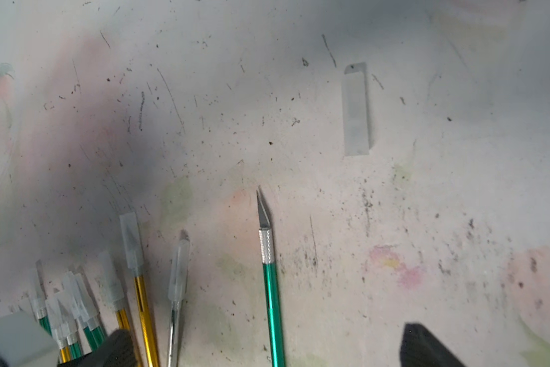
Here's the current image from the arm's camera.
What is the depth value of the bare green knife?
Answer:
The bare green knife sits about 216 mm away.
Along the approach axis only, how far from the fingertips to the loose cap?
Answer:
106 mm more.
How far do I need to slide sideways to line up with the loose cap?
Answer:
For the loose cap: 51 mm right.
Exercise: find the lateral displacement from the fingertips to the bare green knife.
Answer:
Around 7 mm right.
